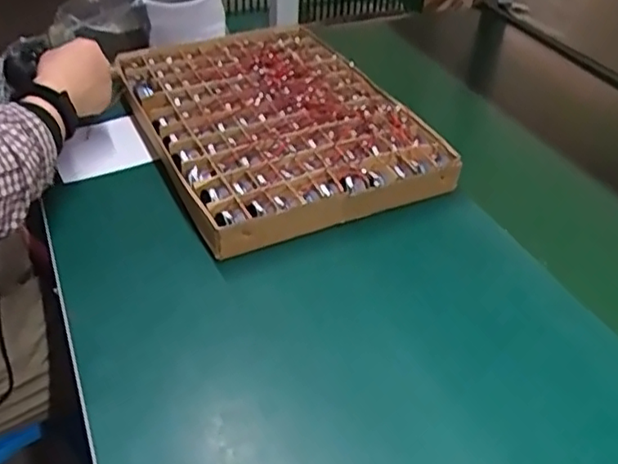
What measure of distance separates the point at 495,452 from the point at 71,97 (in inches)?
22.18

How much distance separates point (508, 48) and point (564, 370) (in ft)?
2.947

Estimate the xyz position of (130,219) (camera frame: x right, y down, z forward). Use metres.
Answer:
(-0.184, -0.013, 0.663)

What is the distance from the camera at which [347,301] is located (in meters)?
0.583

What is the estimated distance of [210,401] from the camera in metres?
0.517

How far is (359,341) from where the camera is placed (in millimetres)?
551

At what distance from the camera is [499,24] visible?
1239mm

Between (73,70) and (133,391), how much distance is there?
1.279ft

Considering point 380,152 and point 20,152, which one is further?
point 380,152

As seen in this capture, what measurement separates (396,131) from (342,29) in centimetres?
67.3

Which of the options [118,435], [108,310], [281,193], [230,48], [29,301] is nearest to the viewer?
[118,435]

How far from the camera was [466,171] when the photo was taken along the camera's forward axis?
139.9 cm

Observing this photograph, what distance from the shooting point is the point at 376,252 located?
62.6 cm

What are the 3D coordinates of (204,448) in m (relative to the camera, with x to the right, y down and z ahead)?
(-0.078, 0.163, 0.484)

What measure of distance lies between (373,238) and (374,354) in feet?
0.473

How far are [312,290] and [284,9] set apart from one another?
0.634 meters

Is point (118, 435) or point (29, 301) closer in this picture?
point (118, 435)

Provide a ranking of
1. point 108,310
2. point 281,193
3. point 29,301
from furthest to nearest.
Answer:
point 29,301
point 281,193
point 108,310

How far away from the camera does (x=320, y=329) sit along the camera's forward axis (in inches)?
22.06

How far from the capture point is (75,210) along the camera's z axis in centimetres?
67.9

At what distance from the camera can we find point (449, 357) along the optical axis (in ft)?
1.779

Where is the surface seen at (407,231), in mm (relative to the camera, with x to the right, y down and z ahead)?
(100, 0, 655)

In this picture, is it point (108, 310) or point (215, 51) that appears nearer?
point (108, 310)
